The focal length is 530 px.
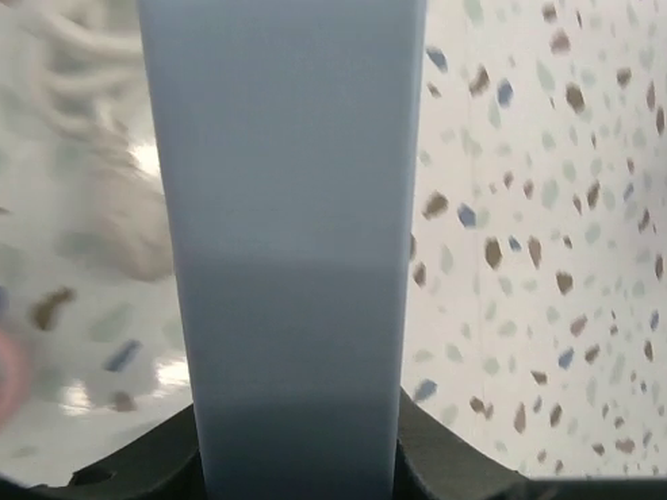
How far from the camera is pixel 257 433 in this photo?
6.6 centimetres

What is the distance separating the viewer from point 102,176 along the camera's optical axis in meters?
0.214

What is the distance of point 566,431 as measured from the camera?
381 mm

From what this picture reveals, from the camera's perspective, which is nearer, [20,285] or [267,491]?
[267,491]

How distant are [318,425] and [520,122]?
12.39 inches

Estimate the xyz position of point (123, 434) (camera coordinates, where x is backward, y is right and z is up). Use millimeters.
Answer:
(-221, -89, -79)

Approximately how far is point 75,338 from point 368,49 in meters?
0.200

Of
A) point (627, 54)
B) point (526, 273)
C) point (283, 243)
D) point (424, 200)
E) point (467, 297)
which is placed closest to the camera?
point (283, 243)

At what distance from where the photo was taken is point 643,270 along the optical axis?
42.3 centimetres

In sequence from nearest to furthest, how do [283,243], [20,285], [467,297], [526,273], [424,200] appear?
[283,243] < [20,285] < [424,200] < [467,297] < [526,273]

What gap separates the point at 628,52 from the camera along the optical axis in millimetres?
394

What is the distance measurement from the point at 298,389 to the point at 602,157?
0.390 m

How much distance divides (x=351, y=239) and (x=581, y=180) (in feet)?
1.199

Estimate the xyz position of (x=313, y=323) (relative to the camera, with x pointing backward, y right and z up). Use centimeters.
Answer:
(-6.0, -0.2, -0.8)

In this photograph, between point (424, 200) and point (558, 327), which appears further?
point (558, 327)

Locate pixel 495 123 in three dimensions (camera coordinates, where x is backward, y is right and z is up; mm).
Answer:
(-326, 100, 78)

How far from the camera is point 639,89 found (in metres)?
0.404

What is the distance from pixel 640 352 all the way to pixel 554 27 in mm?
269

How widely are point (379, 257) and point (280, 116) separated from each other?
1.8 centimetres

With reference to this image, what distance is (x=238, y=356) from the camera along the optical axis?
61mm

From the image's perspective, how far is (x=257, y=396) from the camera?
0.064 metres

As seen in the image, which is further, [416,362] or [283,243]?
[416,362]

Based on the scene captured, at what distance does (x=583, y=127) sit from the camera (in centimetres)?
37.2
